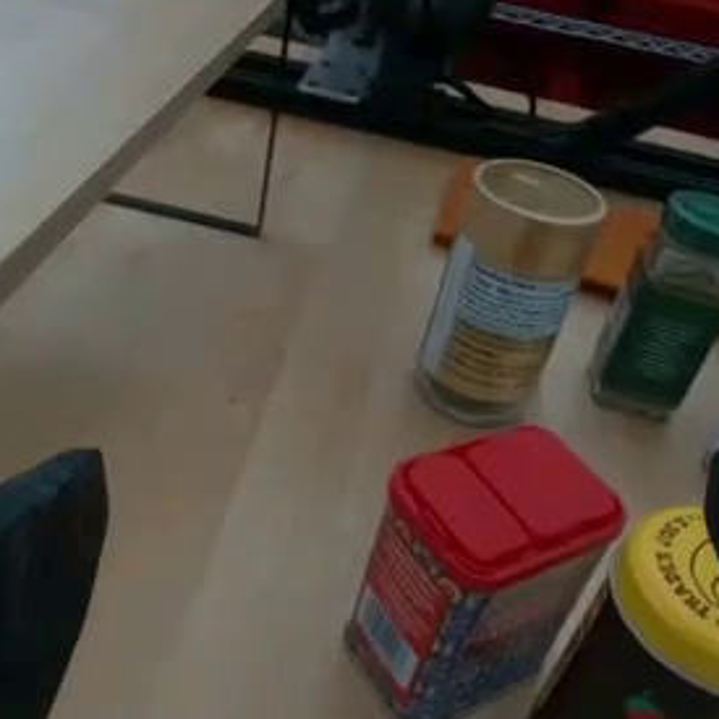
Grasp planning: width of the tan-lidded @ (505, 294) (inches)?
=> roughly 2.2 inches
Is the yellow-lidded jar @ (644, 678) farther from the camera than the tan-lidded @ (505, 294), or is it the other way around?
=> the tan-lidded
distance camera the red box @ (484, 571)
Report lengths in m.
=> roughly 0.228 metres
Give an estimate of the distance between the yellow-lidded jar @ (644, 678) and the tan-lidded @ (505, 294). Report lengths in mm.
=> roughly 187 millimetres
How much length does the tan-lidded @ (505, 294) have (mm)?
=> roughly 121 millimetres
